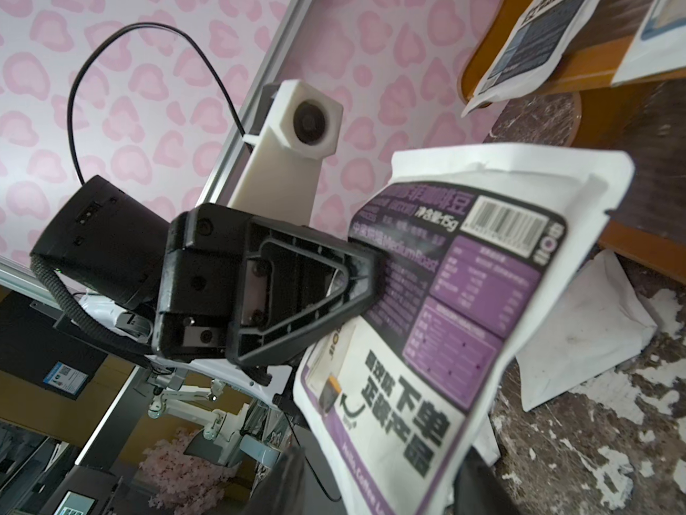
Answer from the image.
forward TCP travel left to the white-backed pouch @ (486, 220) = 34 mm.
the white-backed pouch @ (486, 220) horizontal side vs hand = Right.
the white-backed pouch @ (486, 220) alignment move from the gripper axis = Right by 31 mm, up by 53 mm.
